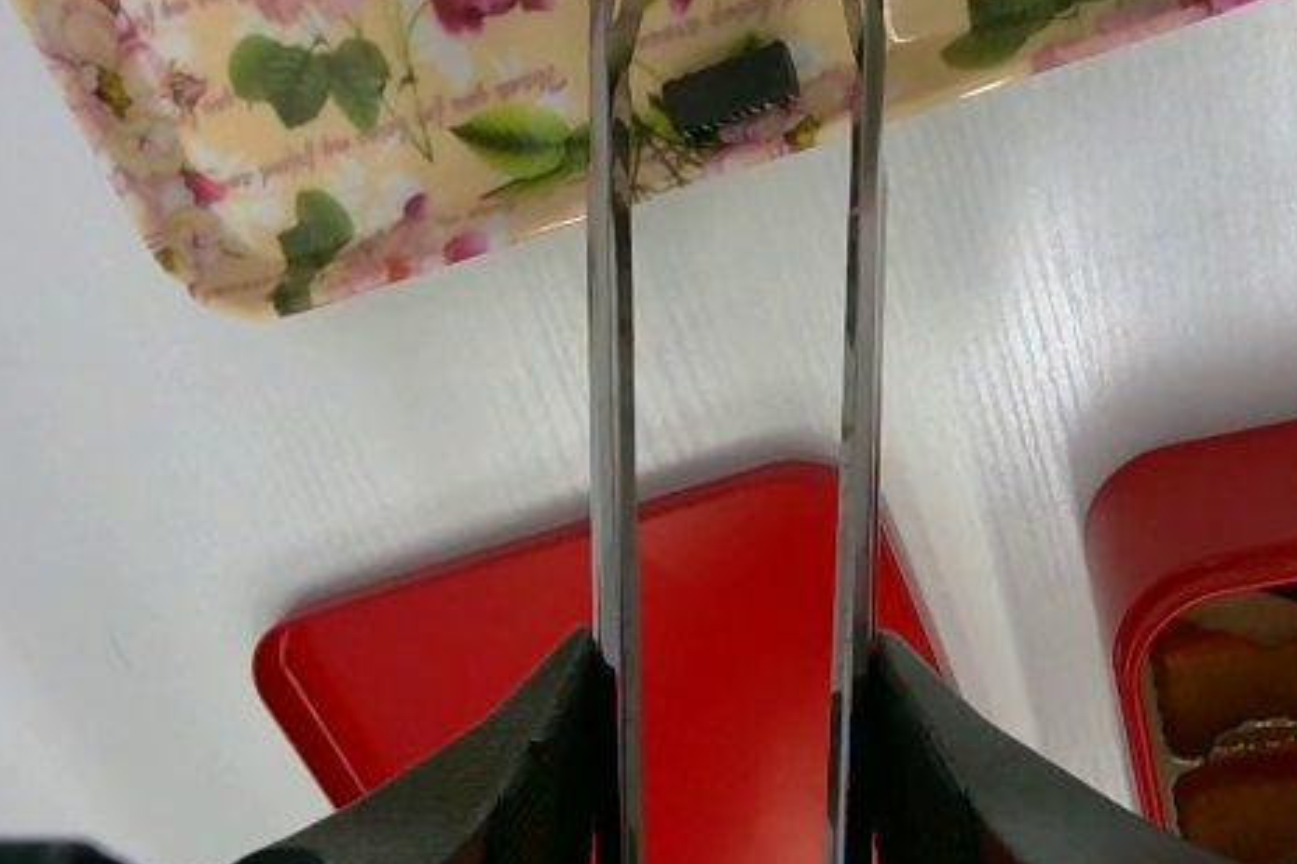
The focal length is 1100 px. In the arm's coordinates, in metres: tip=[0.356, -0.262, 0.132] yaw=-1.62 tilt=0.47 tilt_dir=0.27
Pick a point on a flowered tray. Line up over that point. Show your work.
Flowered tray: at (317, 51)
Where the gripper would land: (814, 395)
Error right in the image ≈ -0.108 m
Error up in the image ≈ 0.073 m
Image right, in the arm's axes = (cos(yaw), sin(yaw)) = (cos(-1.62), sin(-1.62)) = (-0.049, -0.999)
Image up, in the arm's axes = (-sin(yaw), cos(yaw)) = (0.999, -0.049)
Move = error right × image right + error up × image up = -0.108 × (-0.049, -0.999) + 0.073 × (0.999, -0.049) = (0.078, 0.104) m
Target = tip + move = (0.356, -0.262) + (0.078, 0.104) = (0.434, -0.158) m
Length of the move = √(0.078² + 0.104²) = 0.130 m
Already lined up (within 0.02 m)? 0.130 ≥ 0.02, so no
